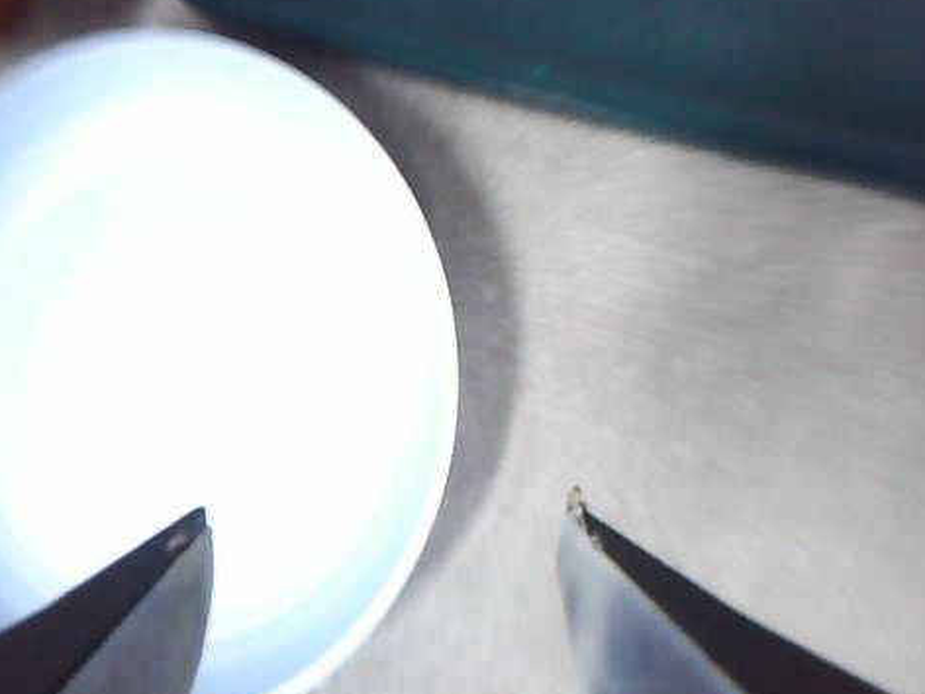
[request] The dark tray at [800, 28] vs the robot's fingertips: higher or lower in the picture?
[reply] The dark tray at [800, 28] is higher in the picture.
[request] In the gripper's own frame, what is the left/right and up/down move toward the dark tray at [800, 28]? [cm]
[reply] It's 10.4 centimeters to the right and 6.9 centimeters up.
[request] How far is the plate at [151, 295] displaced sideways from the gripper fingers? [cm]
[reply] Best guess: 7.6 centimeters to the left.
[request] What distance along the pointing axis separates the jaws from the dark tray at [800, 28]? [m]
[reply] 0.137 meters.
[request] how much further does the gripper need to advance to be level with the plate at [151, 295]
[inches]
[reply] Still 6.6 inches.
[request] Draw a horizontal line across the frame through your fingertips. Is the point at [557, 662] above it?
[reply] No.
